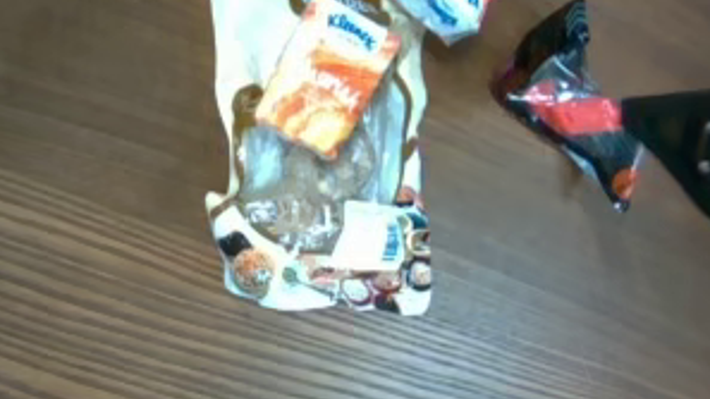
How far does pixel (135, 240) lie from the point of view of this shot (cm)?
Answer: 41.1 centimetres
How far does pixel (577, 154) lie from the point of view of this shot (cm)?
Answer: 55.3 centimetres
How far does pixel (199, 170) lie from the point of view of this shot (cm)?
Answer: 43.0 centimetres
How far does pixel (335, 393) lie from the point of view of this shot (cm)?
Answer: 47.5 centimetres
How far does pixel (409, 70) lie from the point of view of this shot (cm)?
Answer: 49.2 centimetres
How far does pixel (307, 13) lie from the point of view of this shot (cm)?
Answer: 40.2 centimetres
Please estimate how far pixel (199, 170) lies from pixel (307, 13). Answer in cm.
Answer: 10.5 centimetres
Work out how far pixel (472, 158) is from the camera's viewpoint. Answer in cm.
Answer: 52.4 centimetres
